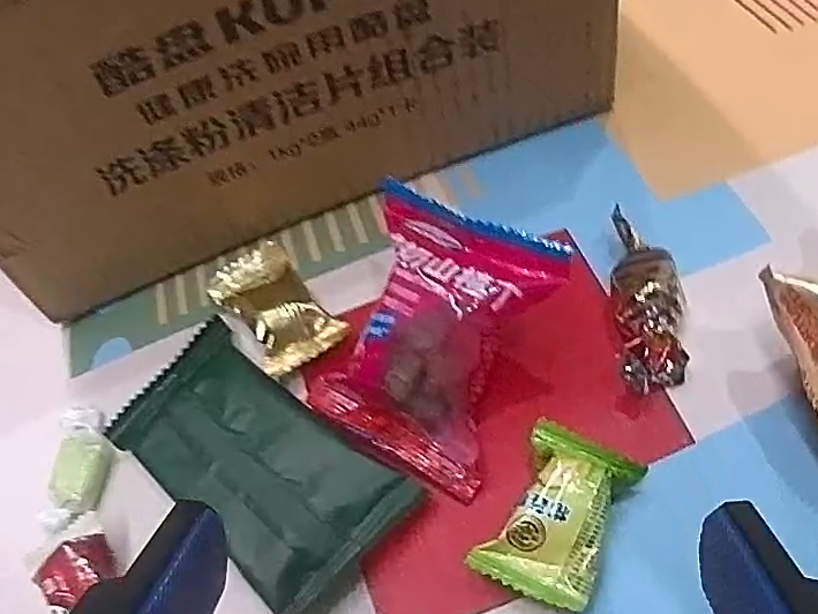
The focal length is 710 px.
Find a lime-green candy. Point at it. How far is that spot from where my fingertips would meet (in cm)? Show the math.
Where the fingertips would meet: pixel (462, 506), depth ≈ 13.1 cm
Lime-green candy: pixel (555, 518), depth ≈ 16.8 cm
Forward = object depth - fingertip depth = 16.8 - 13.1 = 3.7 cm
Right of the fingertips ≈ 2.3 cm
Down from the fingertips ≈ 1.3 cm
Total distance = √(forward² + right² + down²) = √(3.7² + 2.3² + 1.3²) = 4.5 cm
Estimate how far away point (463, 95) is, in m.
0.23
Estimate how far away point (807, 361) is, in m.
0.17
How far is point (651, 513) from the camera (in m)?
0.18
